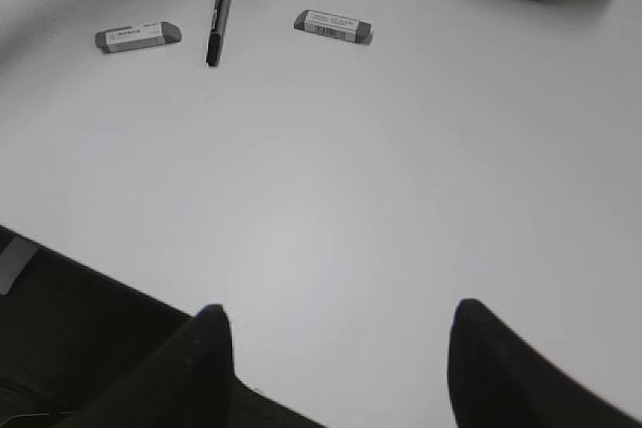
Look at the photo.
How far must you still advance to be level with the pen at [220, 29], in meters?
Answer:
0.370 meters
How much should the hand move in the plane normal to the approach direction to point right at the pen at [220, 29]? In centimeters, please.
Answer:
9.3 centimeters to the left, 4.4 centimeters up
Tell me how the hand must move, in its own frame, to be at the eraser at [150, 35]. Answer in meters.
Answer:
0.148 meters to the left, 0.040 meters up, 0.360 meters forward
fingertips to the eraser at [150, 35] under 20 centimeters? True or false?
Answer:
False
